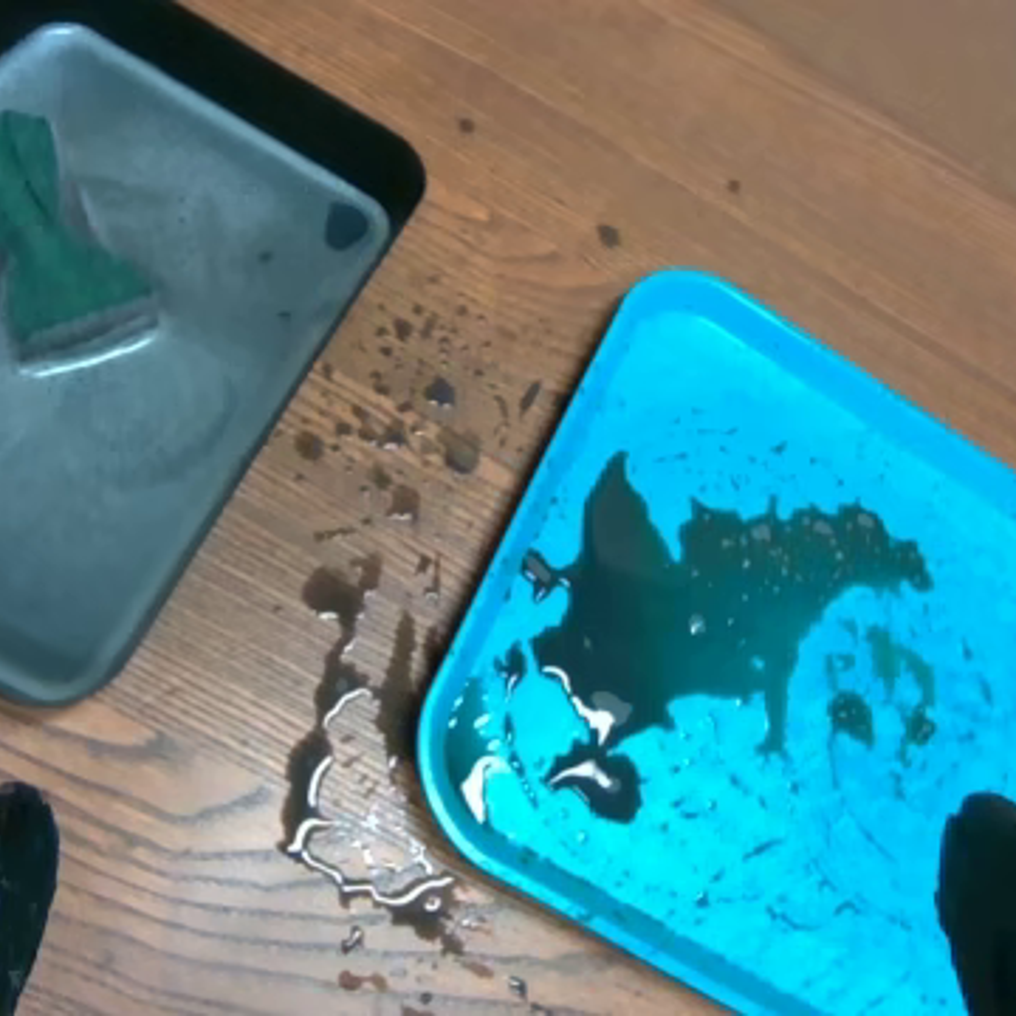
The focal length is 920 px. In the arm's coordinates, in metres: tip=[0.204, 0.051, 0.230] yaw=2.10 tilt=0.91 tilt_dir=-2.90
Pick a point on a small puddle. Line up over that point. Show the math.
Small puddle: pixel (368, 805)
Going straight down, the gripper lands at: (240, 877)
Error right in the picture ≈ 0.042 m
Error up in the picture ≈ 0.026 m
Picture right, in the arm's axes = (cos(yaw), sin(yaw)) = (cos(2.10), sin(2.10)) = (-0.505, 0.863)
Picture up, in the arm's axes = (-sin(yaw), cos(yaw)) = (-0.863, -0.505)
Move = error right × picture right + error up × picture up = 0.042 × (-0.505, 0.863) + 0.026 × (-0.863, -0.505) = (-0.044, 0.023) m
Goal = tip + move = (0.204, 0.051) + (-0.044, 0.023) = (0.160, 0.074) m
Distance to move = √((-0.044)² + 0.023²) = 0.050 m
Lined up to begin with (within 0.02 m)? 0.050 ≥ 0.02, so no
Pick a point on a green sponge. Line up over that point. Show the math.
Green sponge: pixel (29, 238)
Going straight down, the gripper lands at: (240, 877)
Error right in the picture ≈ -0.107 m
Error up in the picture ≈ 0.223 m
Picture right, in the arm's axes = (cos(yaw), sin(yaw)) = (cos(2.10), sin(2.10)) = (-0.505, 0.863)
Picture up, in the arm's axes = (-sin(yaw), cos(yaw)) = (-0.863, -0.505)
Move = error right × picture right + error up × picture up = -0.107 × (-0.505, 0.863) + 0.223 × (-0.863, -0.505) = (-0.138, -0.205) m
Goal = tip + move = (0.204, 0.051) + (-0.138, -0.205) = (0.066, -0.154) m
Distance to move = √((-0.138)² + (-0.205)²) = 0.247 m
Lined up to begin with (within 0.02 m)? 0.247 ≥ 0.02, so no
